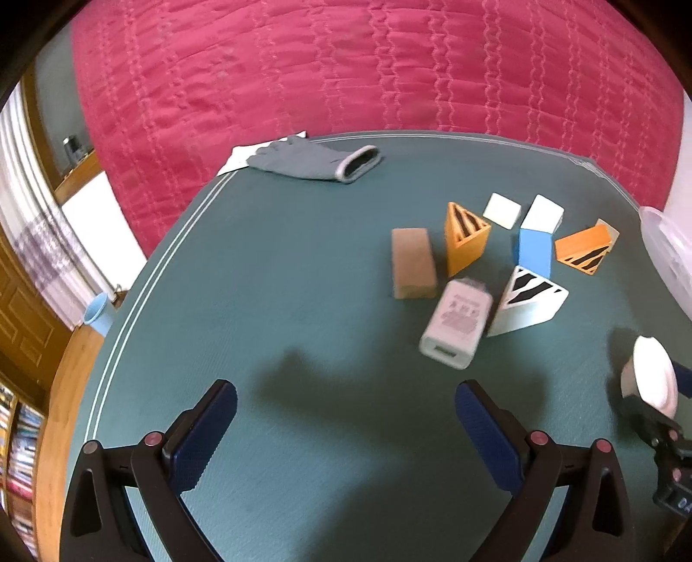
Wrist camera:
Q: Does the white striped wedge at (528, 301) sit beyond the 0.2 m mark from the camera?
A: no
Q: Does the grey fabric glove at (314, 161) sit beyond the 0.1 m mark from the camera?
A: yes
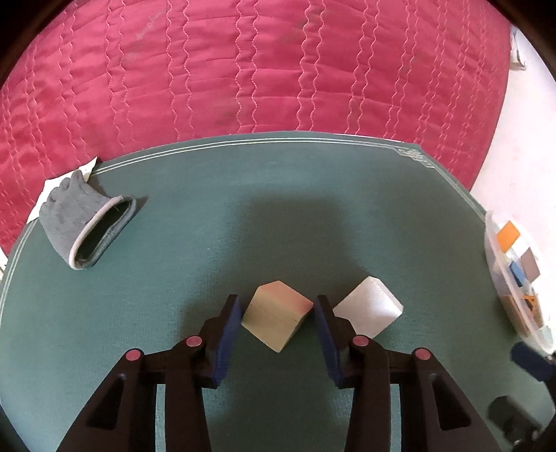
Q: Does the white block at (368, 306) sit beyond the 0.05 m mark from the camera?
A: yes
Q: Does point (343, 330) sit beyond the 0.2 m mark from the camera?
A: no
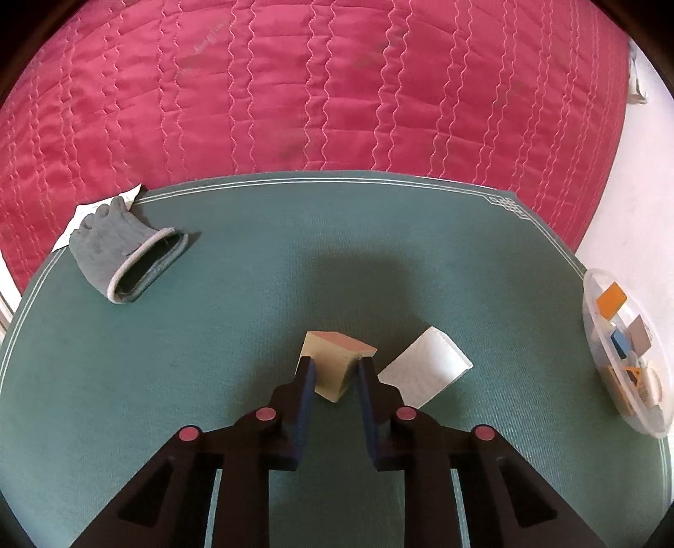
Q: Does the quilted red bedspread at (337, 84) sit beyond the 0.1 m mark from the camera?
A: yes
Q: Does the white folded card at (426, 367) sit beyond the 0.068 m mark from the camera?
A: yes
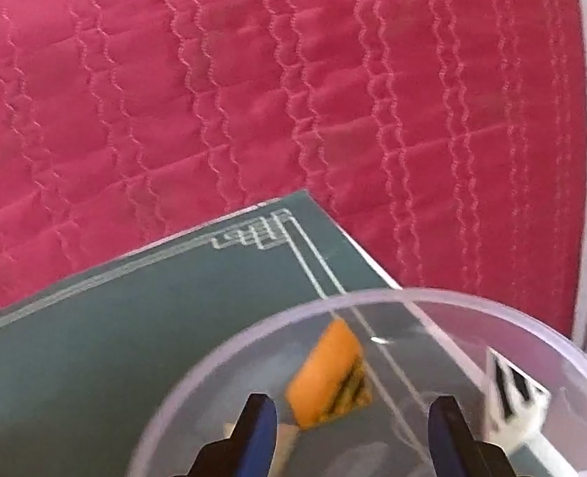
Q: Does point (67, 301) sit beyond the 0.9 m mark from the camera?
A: no
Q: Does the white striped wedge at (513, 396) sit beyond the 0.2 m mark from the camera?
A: no
